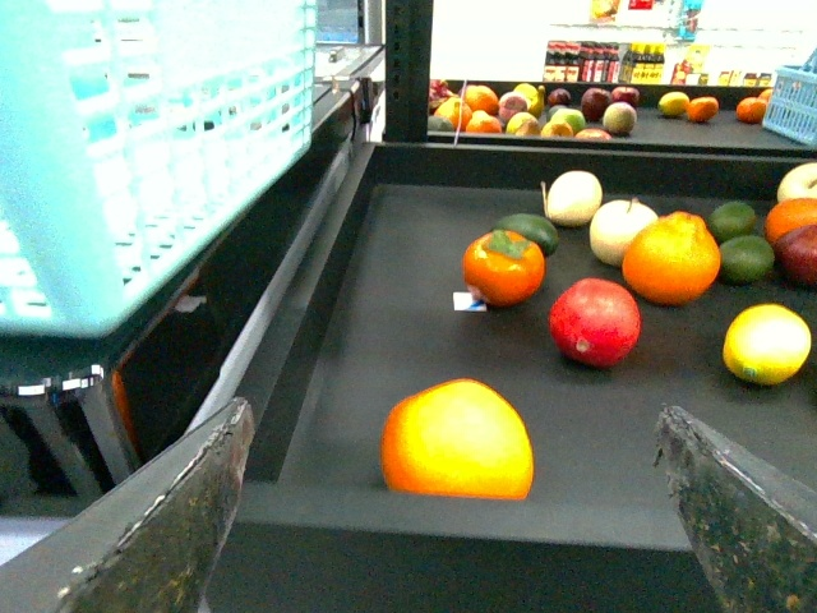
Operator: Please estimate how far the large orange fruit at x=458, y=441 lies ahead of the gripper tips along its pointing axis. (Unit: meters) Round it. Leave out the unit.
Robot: 0.15
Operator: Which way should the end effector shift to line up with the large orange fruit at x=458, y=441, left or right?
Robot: right
